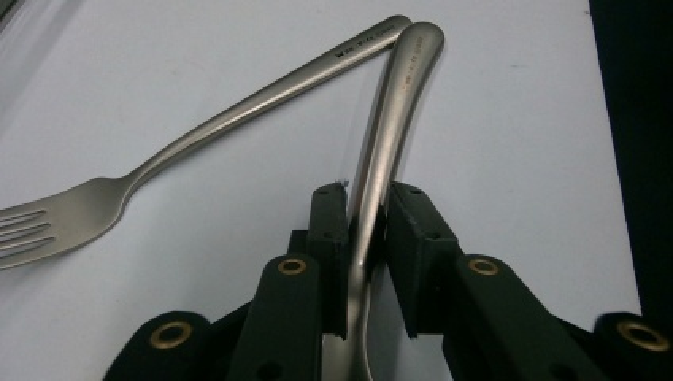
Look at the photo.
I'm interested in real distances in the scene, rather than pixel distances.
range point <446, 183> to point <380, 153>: 26 mm
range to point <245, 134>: 133 mm
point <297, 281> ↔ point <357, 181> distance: 49 mm
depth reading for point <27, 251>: 113 mm
